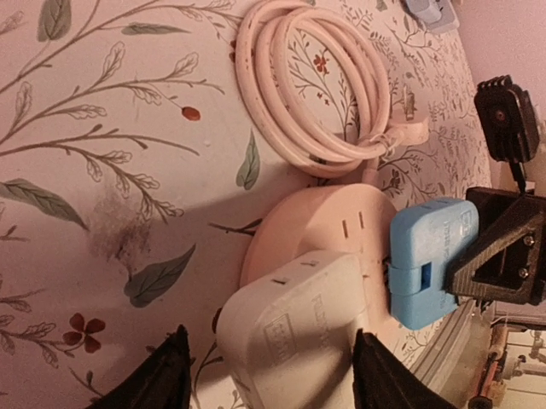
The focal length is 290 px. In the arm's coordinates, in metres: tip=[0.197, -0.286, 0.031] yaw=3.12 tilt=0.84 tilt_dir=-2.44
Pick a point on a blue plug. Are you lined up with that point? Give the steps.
Blue plug: pixel (431, 232)
Where the gripper would land if lowered straight down: (271, 347)
Gap right in the picture ≈ 0.072 m
Gap up in the picture ≈ 0.039 m
Picture right, in the arm's axes = (cos(yaw), sin(yaw)) = (cos(3.12), sin(3.12)) = (-1.000, 0.022)
Picture up, in the arm's axes = (-sin(yaw), cos(yaw)) = (-0.022, -1.000)
Move = gap right × picture right + gap up × picture up = 0.072 × (-1.000, 0.022) + 0.039 × (-0.022, -1.000) = (-0.073, -0.037) m
Goal = tip + move = (0.197, -0.286) + (-0.073, -0.037) = (0.124, -0.323) m
Distance to move = √((-0.073)² + (-0.037)²) = 0.082 m
Lined up (within 0.02 m)? 0.082 ≥ 0.02, so no
